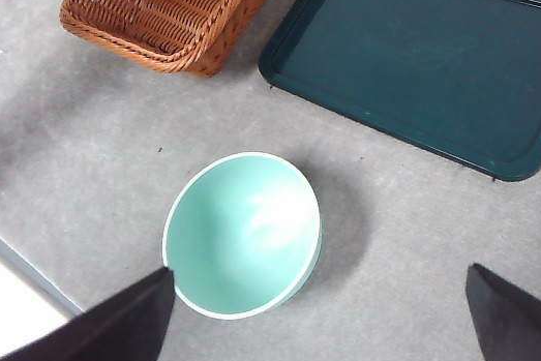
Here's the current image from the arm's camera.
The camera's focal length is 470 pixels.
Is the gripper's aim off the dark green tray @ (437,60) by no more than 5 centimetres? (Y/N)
N

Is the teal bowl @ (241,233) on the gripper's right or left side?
Pretty sure it's left.

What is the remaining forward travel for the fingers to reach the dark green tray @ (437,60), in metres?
0.299 metres along the approach axis.

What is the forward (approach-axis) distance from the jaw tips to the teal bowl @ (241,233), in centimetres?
Around 24.0 centimetres forward.

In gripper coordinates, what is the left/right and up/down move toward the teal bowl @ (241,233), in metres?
Go 0.067 metres left and 0.120 metres down.

